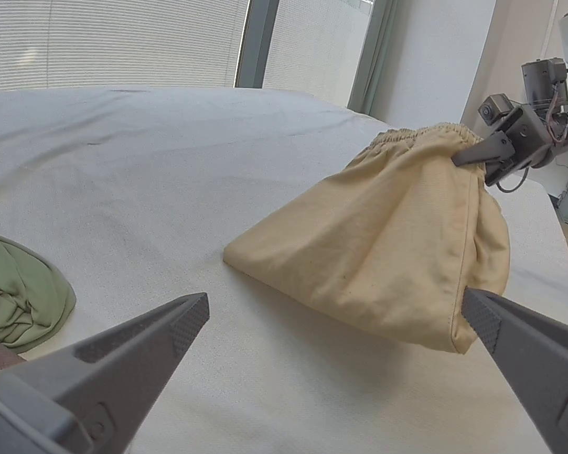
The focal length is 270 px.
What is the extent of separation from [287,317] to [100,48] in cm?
124.6

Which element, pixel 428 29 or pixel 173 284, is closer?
pixel 173 284

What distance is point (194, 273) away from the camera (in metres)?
0.29

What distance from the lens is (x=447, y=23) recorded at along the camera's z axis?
1.33 meters

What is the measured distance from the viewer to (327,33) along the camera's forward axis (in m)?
1.52

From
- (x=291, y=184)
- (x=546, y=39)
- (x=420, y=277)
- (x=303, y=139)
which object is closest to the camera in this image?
(x=420, y=277)

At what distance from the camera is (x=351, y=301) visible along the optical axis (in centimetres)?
19.4

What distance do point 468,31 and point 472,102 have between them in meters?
0.56

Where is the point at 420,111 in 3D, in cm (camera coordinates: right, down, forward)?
(101.8, -84.1, 173.6)

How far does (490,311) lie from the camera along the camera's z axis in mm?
70

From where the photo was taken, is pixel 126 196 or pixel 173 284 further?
pixel 126 196

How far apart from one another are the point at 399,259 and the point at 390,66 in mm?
2090

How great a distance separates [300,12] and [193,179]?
4.850 feet

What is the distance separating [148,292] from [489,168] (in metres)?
0.38

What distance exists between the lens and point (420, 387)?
0.21 metres

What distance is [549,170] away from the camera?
1693 millimetres

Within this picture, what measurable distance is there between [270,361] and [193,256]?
142 mm

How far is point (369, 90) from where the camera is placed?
1.82 meters

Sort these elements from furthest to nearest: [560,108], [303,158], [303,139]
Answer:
[303,139]
[303,158]
[560,108]

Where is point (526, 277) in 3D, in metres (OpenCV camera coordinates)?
(0.387, 0.108, 0.346)

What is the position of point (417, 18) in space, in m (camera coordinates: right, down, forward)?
(0.947, -1.495, 1.429)

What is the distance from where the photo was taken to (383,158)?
0.907 ft

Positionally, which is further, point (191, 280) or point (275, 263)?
point (191, 280)
